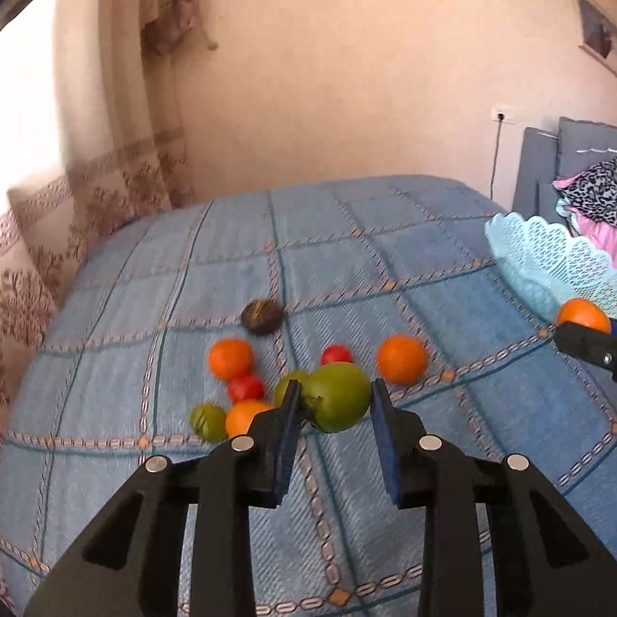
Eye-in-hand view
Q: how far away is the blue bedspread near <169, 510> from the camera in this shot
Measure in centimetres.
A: 5.0 cm
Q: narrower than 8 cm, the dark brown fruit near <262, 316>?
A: Yes
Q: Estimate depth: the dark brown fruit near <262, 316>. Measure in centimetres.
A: 26.3 cm
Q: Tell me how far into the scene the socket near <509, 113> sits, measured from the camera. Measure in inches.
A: 41.9 in
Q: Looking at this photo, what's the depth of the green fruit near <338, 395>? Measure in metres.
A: 0.107 m
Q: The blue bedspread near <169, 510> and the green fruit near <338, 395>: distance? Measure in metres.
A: 0.072 m
